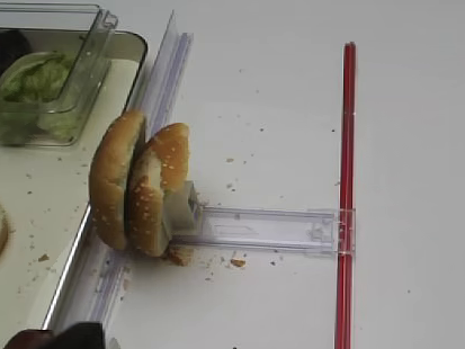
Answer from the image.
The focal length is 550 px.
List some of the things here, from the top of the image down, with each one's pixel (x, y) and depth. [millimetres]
sesame burger bun: [110, 164]; 325 mm
sesame burger bun: [161, 169]; 340 mm
clear plastic rail: [320, 232]; 409 mm

